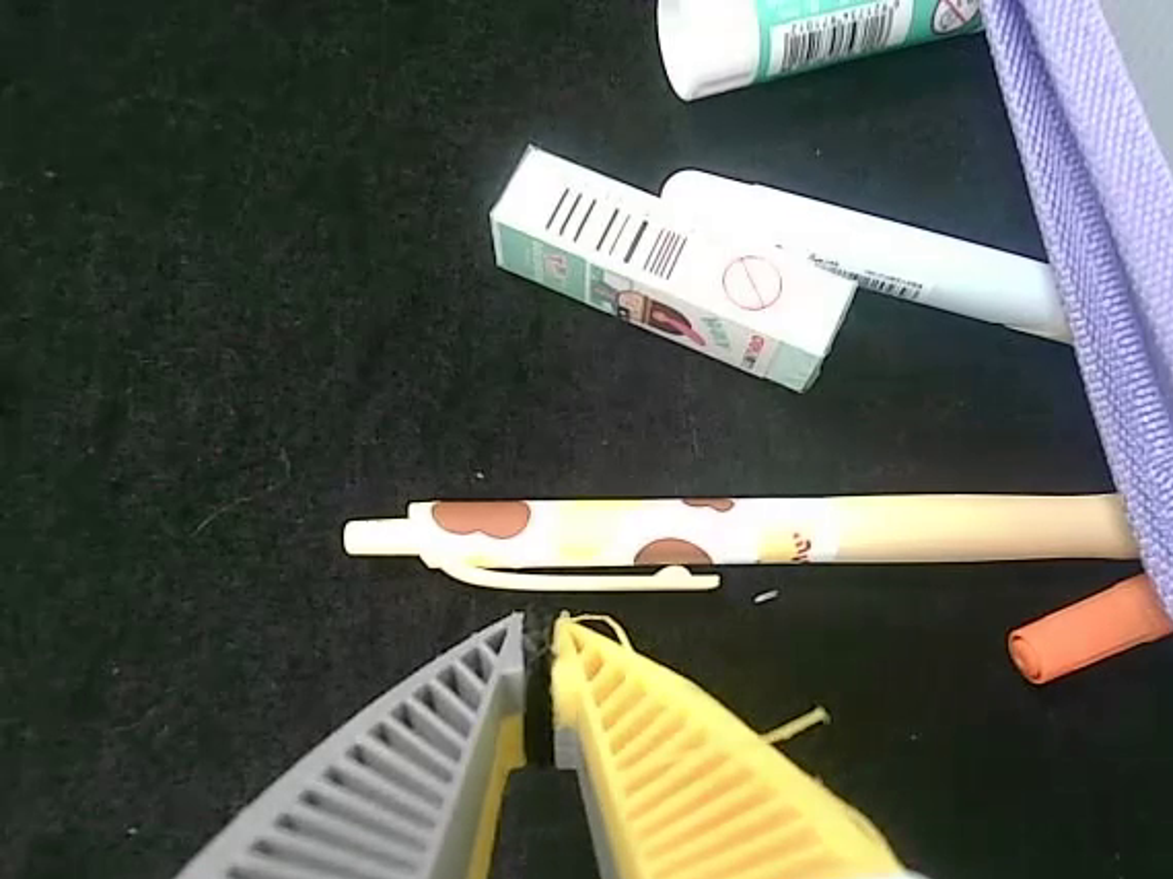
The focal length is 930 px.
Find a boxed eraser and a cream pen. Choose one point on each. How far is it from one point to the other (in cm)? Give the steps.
Boxed eraser: pixel (669, 270), depth: about 16.1 cm
Cream pen: pixel (762, 528), depth: about 15.5 cm
Gap across the image: about 4.7 cm
Depth gap = 16.1 - 15.5 = 0.6 cm
Straight-line distance = sqrt(gap across the image^2 + depth gap^2) = sqrt(4.7^2 + 0.6^2) = 4.7 cm
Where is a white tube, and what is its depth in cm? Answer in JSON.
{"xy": [885, 256], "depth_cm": 16.9}
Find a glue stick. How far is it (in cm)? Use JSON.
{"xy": [803, 38], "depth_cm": 18.1}
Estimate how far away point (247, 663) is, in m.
0.154
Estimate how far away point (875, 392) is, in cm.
17.0
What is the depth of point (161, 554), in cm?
15.9
